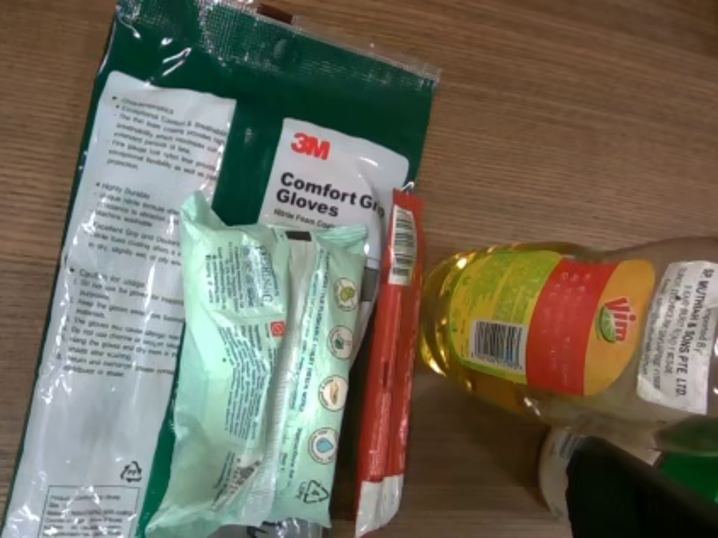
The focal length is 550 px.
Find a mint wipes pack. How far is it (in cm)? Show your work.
Pixel: (273, 276)
Opposite edges: (241, 522), (274, 226)
Apparent span = sqrt((274 - 241)^2 + (522 - 226)^2) = 298 px
Actual span: about 10.6 cm
Depth = focal length * actual span / apparent span = 550 * 10.6 / 298 = 19.6 cm
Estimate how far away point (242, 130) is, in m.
0.22
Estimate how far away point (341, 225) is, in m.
0.23
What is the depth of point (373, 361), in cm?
23.0
